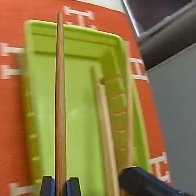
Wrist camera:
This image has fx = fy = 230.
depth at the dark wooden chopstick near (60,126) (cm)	13
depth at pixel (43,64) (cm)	25
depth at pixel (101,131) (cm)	26
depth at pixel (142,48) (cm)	76
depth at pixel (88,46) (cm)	27
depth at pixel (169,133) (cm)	69
